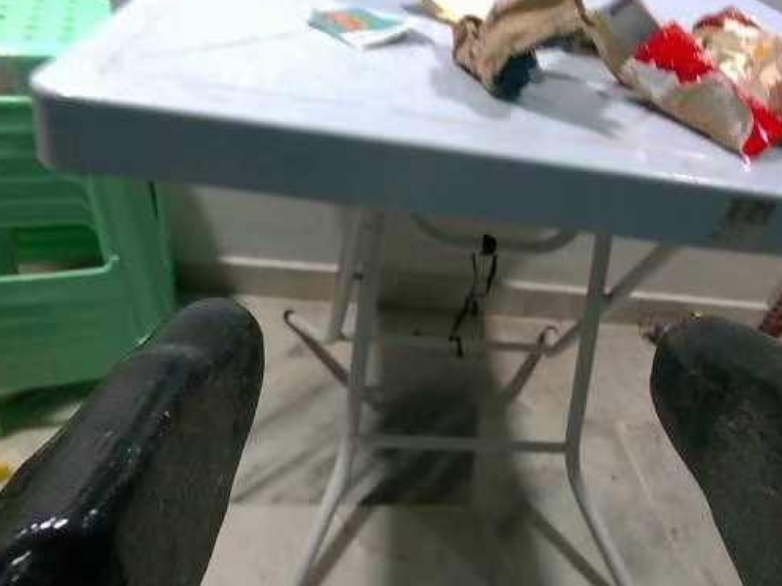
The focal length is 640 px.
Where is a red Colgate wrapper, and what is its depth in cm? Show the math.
Location: (670, 71)
Edge pixels: (642, 44), (762, 151)
Size in the image = sqrt((762 - 642)**2 + (151 - 44)**2) = 161 px
Real size ~ 11.3 cm
Depth = focal length * real size / size in the image = 640 * 11.3 / 161 = 44.9 cm
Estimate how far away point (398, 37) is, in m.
0.467
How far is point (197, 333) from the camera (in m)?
0.084
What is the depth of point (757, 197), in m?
0.370
